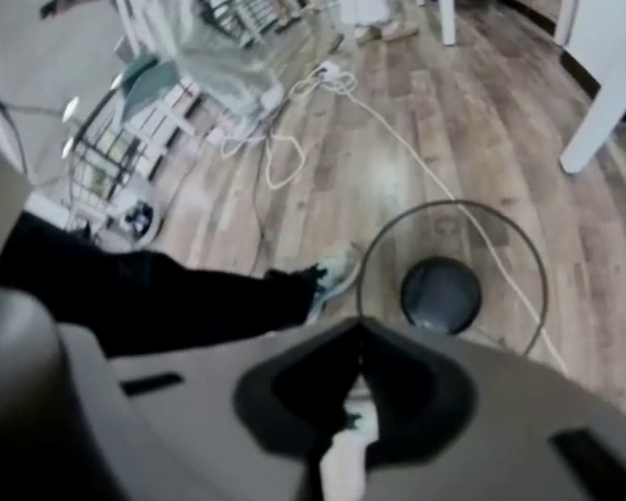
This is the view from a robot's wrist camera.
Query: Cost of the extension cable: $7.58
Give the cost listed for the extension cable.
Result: The extension cable costs $7.58.
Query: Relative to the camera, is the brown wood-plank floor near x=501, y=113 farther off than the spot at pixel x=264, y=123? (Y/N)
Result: N.
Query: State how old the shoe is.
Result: Can't tell from the photo.
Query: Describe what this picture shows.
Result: A wide-angle view from above a gripper shows a wood-plank floor with a round dark object inside a thin ring, loose white cables, a person's leg in dark trousers, and racks in the background.
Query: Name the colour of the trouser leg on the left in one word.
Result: Black
